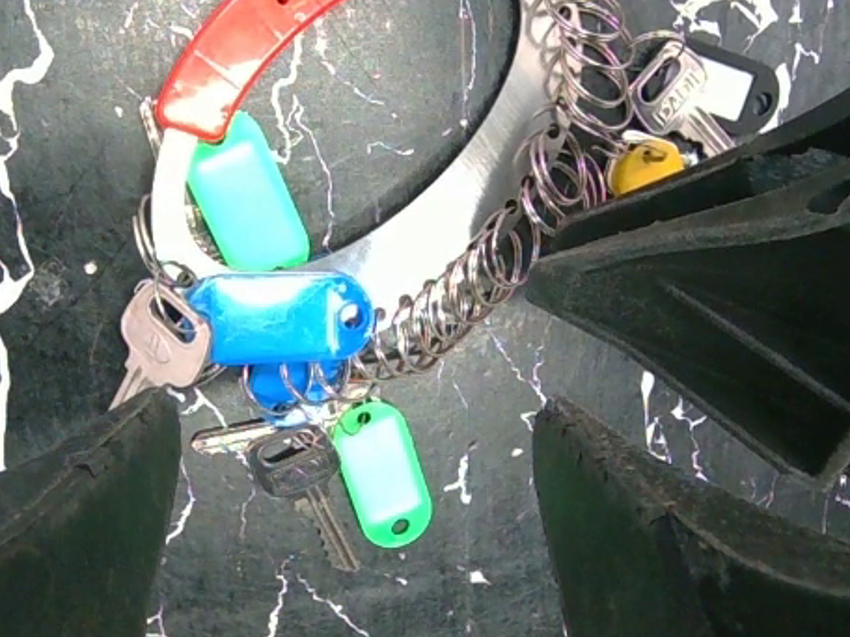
Copying the photo's arrangement of the yellow key near 645,155 and the green key near 371,438 onto a shelf, which side would the green key near 371,438 occupy, right or left?
left
Which side edge of the image does the yellow key near 645,155 fail to be nearer to than the green key near 371,438, left or right?
left
